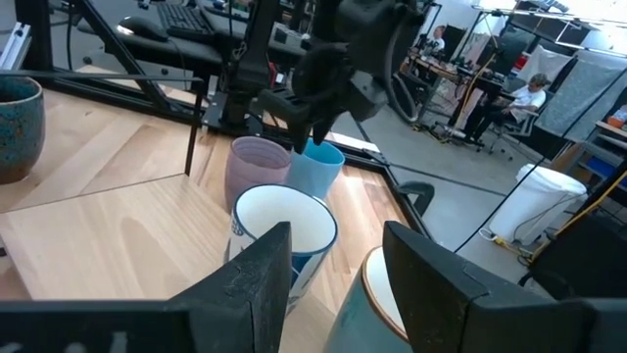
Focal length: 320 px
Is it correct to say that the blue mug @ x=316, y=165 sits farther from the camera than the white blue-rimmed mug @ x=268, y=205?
Yes
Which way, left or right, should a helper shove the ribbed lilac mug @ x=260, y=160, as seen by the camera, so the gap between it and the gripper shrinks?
Right
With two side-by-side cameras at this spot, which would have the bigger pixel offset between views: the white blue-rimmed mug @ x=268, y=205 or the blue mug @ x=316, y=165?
The white blue-rimmed mug
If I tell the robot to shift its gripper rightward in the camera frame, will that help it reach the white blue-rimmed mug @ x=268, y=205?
No
